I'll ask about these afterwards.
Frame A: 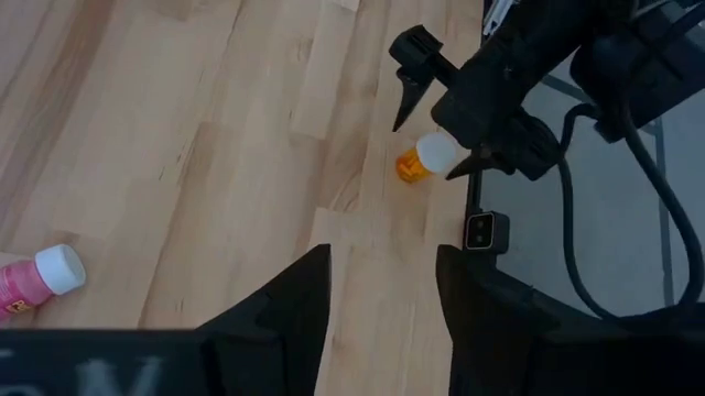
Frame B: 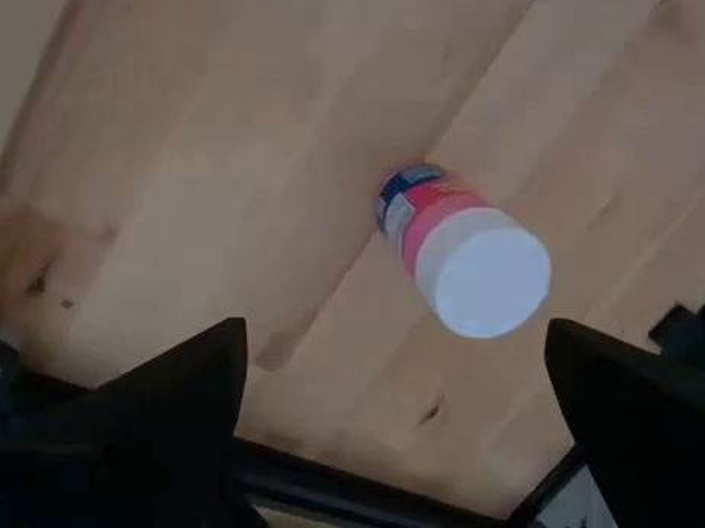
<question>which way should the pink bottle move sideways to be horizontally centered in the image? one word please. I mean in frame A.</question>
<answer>Right</answer>
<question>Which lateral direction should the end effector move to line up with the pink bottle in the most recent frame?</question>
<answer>Right</answer>
